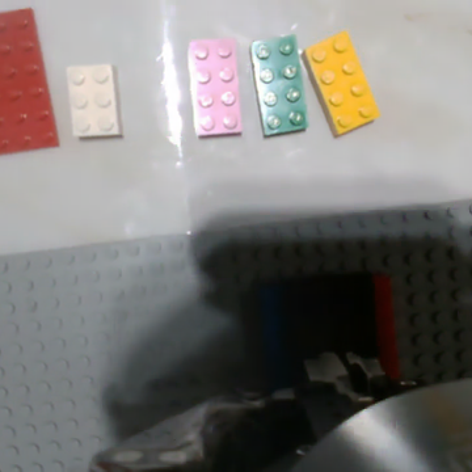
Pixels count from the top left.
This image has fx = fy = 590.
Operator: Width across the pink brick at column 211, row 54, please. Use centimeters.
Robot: Looks like 1.6cm.
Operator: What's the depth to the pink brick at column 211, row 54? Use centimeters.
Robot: The camera is 20.7cm from the pink brick at column 211, row 54.
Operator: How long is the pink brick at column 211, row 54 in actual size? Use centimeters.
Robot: About 3.2cm, I think.
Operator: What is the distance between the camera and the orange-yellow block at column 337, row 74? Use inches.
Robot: The depth is 8.2in.
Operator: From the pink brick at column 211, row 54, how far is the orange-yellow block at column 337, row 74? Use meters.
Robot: Estimated: 0.044m.
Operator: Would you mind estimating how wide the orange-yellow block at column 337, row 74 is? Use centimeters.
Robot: Maybe 1.7cm.
